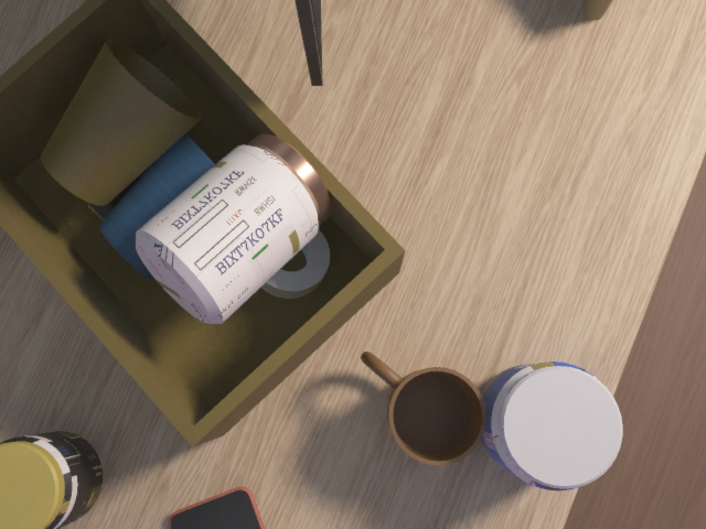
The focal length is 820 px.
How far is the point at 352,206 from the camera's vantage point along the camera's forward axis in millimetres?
579

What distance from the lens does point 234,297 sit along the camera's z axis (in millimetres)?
550

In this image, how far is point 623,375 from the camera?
1279 mm

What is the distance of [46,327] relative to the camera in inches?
27.24

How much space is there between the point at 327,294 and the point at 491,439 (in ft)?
0.608

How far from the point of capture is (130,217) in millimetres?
626

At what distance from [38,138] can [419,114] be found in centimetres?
32.7

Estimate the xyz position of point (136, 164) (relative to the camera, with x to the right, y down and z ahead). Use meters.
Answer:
(-0.164, -0.075, 0.613)

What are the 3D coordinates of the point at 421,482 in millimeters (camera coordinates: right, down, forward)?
(56, 177, 667)

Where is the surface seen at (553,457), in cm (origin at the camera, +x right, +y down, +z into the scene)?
(13.5, 13.1, 55.7)

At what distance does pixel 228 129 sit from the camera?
710mm

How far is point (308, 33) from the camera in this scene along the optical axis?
1.652ft

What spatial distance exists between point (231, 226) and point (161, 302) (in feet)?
0.593

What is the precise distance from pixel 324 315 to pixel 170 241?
118mm

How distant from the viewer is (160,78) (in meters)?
0.656

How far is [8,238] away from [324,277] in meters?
0.279

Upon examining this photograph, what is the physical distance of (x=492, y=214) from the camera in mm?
698

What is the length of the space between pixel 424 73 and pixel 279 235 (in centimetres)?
24.4
